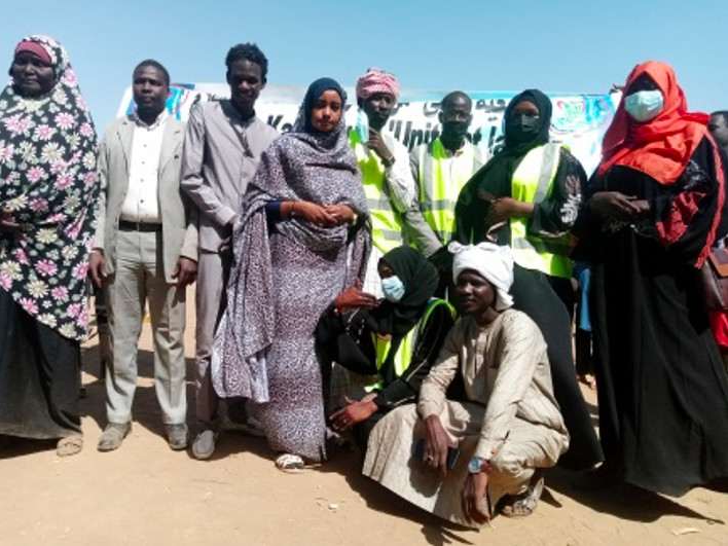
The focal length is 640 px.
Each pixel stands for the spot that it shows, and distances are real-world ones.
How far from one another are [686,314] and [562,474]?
46.0 inches

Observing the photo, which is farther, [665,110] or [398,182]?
[398,182]

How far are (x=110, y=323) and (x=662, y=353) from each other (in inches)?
120

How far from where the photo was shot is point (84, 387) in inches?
199

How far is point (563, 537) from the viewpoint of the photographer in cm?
291

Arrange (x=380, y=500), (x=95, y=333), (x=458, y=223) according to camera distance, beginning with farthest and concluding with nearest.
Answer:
(x=95, y=333)
(x=458, y=223)
(x=380, y=500)

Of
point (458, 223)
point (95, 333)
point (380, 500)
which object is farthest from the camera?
point (95, 333)

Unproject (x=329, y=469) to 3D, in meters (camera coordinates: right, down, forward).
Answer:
(-0.19, 1.08, 3.54)

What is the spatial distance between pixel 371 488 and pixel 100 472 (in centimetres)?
141

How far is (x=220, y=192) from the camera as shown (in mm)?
3729

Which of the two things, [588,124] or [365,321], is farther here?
[588,124]

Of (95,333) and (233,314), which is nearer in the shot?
(233,314)

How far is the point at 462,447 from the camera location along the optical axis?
300 cm

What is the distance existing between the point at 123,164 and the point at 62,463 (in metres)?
1.68

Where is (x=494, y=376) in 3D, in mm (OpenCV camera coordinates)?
(632, 504, 3117)

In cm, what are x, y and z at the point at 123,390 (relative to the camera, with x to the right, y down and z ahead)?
(-142, 69, 380)

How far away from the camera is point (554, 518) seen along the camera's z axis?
122 inches

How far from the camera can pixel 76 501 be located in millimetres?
2996

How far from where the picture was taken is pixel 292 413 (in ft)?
11.6

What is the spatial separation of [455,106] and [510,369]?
2.15 meters

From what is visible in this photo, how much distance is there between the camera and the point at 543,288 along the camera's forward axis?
346 centimetres

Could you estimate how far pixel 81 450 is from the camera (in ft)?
11.9

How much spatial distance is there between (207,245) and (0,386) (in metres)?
1.36
